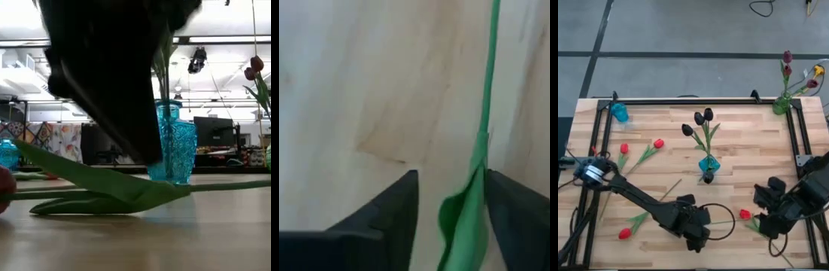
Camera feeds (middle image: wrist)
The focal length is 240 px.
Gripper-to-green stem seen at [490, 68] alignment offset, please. Right by 27 millimetres, up by 44 millimetres
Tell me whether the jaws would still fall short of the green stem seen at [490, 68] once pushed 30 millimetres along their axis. Yes
